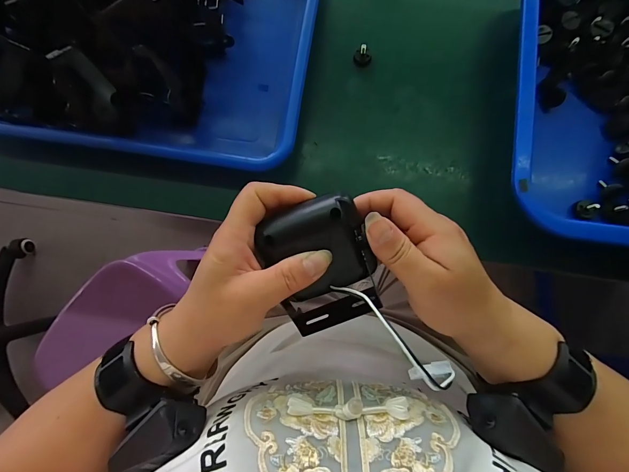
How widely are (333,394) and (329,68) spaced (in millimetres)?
284

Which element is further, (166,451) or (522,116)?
(522,116)

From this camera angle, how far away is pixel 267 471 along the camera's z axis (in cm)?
17.4

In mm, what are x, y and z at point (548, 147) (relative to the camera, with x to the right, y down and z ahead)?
(209, -79, 290)

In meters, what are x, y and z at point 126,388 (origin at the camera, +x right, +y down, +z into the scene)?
(-0.125, 0.102, 0.216)

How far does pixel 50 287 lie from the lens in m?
1.133

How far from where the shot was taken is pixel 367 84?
307 millimetres

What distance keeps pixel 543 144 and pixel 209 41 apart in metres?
0.313

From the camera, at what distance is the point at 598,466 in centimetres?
22.0

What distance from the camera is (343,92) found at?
1.006ft

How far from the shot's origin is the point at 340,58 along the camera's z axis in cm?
31.3

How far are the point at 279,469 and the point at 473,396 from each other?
0.137m

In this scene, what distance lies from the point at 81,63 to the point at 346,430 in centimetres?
32.1

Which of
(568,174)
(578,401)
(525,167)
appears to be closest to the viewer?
(578,401)

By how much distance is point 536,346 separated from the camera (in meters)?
0.208

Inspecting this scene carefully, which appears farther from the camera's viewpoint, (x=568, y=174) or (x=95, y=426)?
(x=568, y=174)

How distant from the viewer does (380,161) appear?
292 millimetres

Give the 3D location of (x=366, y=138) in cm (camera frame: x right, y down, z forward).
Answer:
(4.7, -8.9, 29.8)

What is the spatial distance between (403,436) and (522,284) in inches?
33.91

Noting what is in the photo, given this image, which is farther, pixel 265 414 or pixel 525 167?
pixel 525 167

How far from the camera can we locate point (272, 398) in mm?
222

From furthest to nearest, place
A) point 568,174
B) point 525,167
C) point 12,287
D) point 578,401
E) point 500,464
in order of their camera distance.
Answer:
point 12,287
point 568,174
point 525,167
point 578,401
point 500,464

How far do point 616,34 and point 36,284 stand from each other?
148.4 cm
